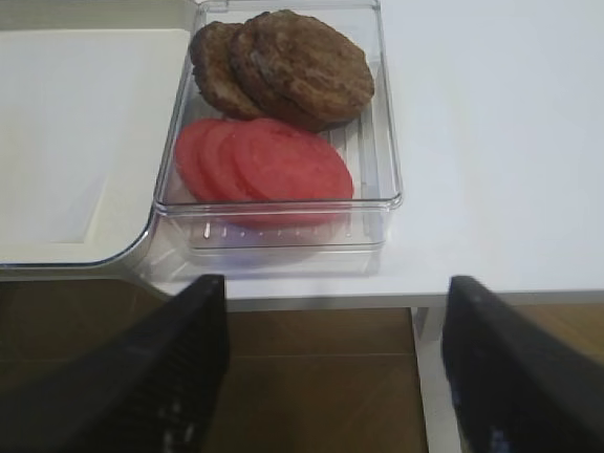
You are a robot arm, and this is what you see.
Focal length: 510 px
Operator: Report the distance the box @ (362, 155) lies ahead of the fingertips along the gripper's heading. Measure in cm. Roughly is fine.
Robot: Roughly 24cm ahead of the tips.
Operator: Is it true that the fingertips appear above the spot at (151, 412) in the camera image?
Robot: Yes.
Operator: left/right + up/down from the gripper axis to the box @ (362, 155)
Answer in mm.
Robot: Shift 18mm to the right and 29mm down.
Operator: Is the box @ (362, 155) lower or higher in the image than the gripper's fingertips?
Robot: The box @ (362, 155) is higher in the image.
